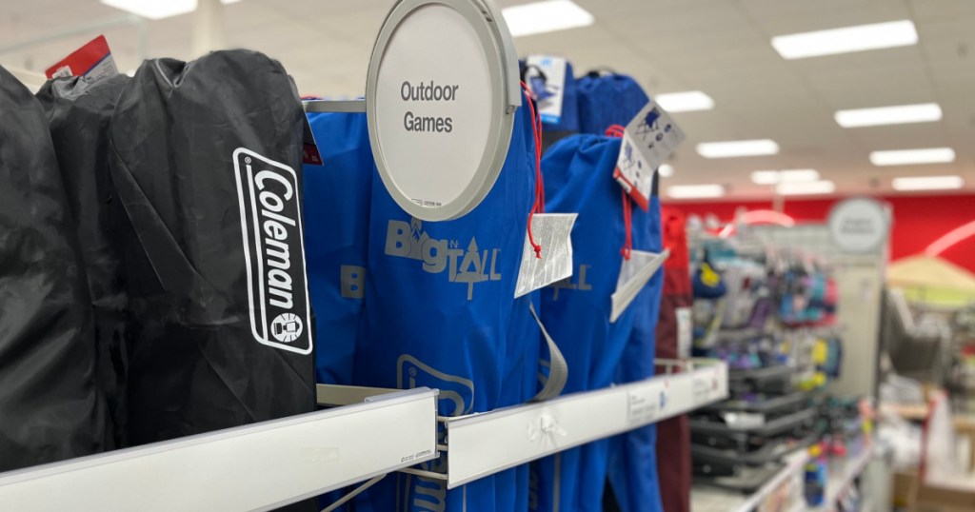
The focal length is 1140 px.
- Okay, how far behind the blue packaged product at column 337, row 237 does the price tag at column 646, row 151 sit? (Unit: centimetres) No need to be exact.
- ~35 cm
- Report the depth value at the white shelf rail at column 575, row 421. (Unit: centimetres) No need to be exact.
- ~221 cm
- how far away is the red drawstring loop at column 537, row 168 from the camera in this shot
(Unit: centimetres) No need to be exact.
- ~205 cm
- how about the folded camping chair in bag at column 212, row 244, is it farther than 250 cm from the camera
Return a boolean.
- false
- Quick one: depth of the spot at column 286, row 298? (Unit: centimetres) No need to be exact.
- ~172 cm
